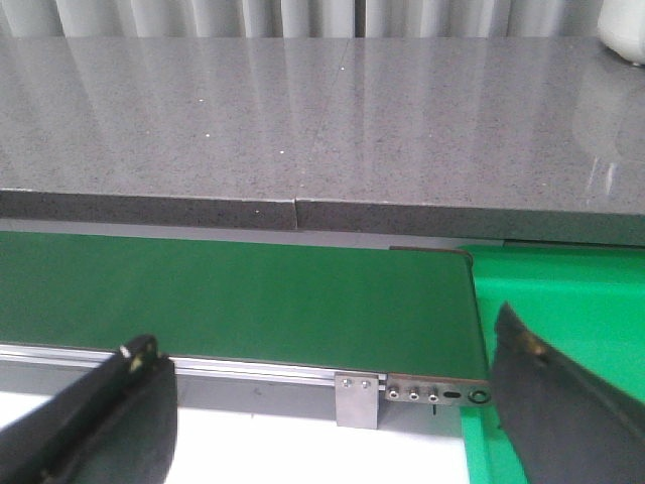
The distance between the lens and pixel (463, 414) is 38.9 cm.
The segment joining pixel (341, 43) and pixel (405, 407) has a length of 77.1 cm.
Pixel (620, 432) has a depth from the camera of 7.1 cm.
